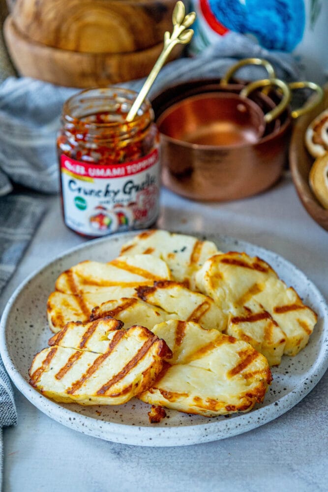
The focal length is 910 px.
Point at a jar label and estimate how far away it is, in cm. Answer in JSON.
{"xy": [110, 194], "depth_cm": 66.5}
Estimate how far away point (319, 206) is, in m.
0.667
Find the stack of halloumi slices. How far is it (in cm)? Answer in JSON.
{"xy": [169, 328], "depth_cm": 55.4}
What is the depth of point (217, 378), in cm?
53.6
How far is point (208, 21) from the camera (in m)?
0.824
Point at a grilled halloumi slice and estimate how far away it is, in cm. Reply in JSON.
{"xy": [100, 367], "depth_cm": 54.2}
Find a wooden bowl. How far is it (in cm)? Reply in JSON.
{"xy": [77, 62], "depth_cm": 74.7}
